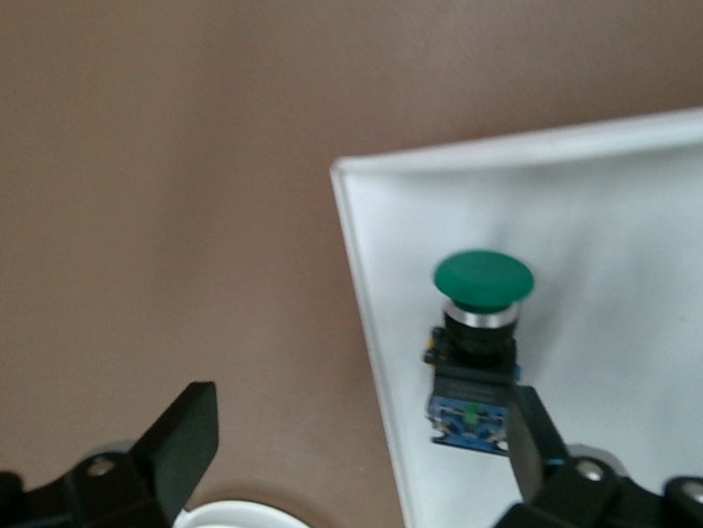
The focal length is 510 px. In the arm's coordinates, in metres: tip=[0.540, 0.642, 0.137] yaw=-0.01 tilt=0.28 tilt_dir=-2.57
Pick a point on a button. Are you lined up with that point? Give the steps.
Button: pixel (483, 277)
Where the gripper would land: (429, 268)
Error right in the picture: about 0.033 m
Error up in the picture: about 0.023 m
Picture right, in the arm's axes = (cos(yaw), sin(yaw)) = (cos(-0.01), sin(-0.01)) = (1.000, -0.010)
Picture up, in the arm's axes = (-sin(yaw), cos(yaw)) = (0.010, 1.000)
Move = error right * picture right + error up * picture up = 0.033 * (1.000, -0.010) + 0.023 * (0.010, 1.000) = (0.033, 0.023) m
New position = tip + move = (0.540, 0.642) + (0.033, 0.023) = (0.573, 0.665) m
Length of the move = sqrt(0.033^2 + 0.023^2) = 0.040 m
Lined up (within 0.02 m)? 0.040 >= 0.02, so no
